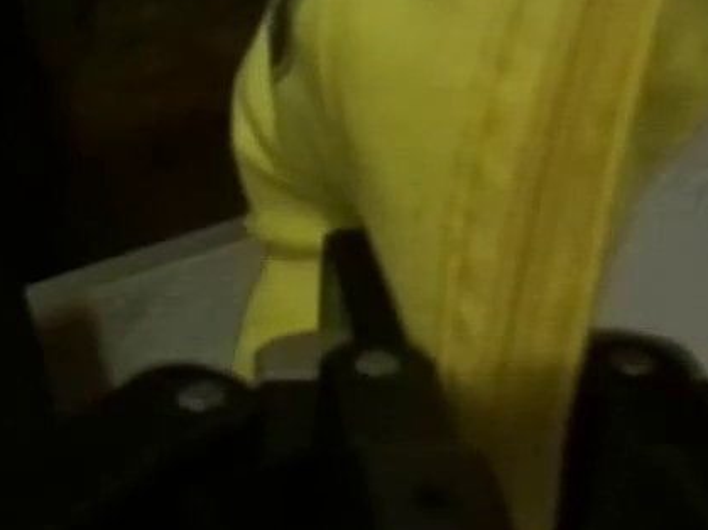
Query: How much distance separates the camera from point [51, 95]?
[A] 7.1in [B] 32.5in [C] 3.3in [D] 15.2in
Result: D
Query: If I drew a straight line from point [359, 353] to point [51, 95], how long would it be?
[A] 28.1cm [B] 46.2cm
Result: A
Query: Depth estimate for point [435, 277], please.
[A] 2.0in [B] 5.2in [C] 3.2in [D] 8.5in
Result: B
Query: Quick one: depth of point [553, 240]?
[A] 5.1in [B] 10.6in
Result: A
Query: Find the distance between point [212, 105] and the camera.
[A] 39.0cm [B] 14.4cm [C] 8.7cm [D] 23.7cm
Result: A
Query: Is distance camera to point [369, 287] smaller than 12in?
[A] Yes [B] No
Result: A
